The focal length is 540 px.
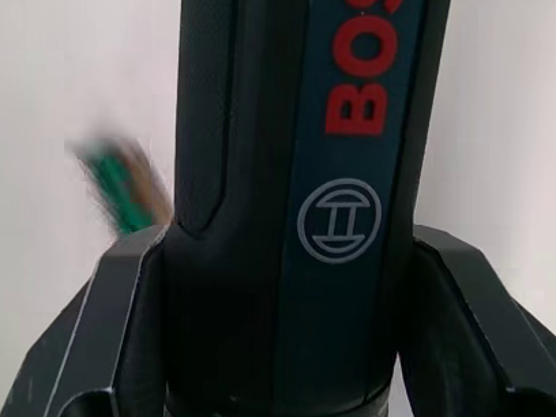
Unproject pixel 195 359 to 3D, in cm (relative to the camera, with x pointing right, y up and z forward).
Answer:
(-1.2, -2.2, 7.7)

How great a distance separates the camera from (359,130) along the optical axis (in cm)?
6.4

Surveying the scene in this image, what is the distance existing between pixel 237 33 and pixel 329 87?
12mm

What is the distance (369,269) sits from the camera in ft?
0.23

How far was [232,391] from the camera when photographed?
0.08 m

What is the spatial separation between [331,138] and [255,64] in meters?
0.01

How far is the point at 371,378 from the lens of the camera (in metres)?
0.08

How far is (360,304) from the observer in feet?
0.24

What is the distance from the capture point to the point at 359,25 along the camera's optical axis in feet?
0.20

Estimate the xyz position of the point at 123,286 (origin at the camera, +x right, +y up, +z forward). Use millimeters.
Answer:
(-20, -10, 69)

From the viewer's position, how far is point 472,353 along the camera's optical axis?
64mm

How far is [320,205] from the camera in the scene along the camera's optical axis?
6.6cm

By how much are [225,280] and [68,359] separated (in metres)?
0.02

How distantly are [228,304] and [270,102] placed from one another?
0.03m

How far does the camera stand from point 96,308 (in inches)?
2.55

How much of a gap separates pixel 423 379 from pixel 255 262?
0.106ft

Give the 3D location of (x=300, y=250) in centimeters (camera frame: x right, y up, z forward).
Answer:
(0.3, -0.5, 6.7)
